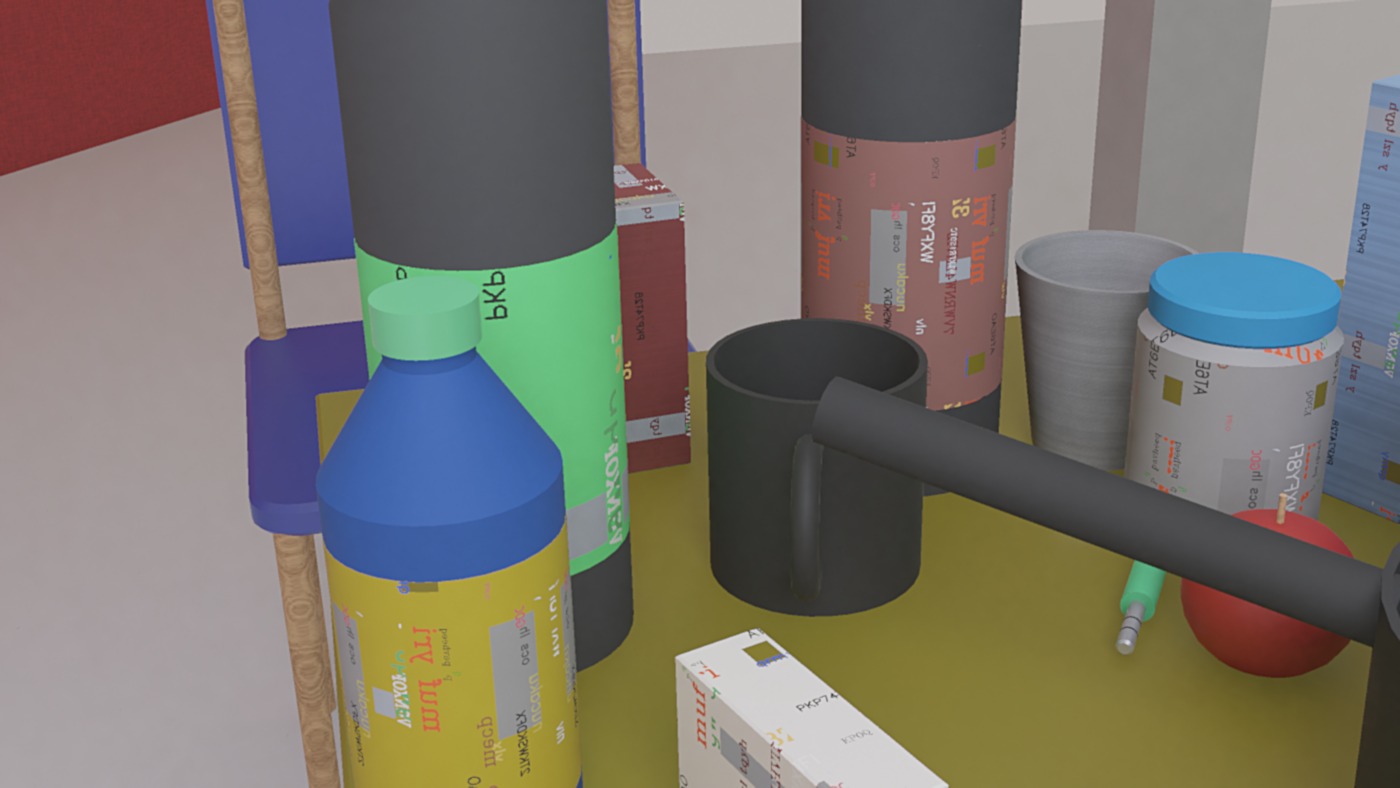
The distance from the camera to the plug at pixel [1138, 603] comes out to 61.4cm.
From where the picture was taken, the jar at pixel [1235, 382] is about 62.9cm away.
In this image, the depth of the mug at pixel [785, 452] is roughly 60.3cm.
The Euclidean distance from the mug at pixel [785, 452] to the jar at pixel [1235, 382] measures 17.4cm.
The cup at pixel [1085, 336] and point [483, 569] are 33.7cm apart.
The Euclidean distance from point [187, 332] to point [1224, 51] measures 181.5cm.
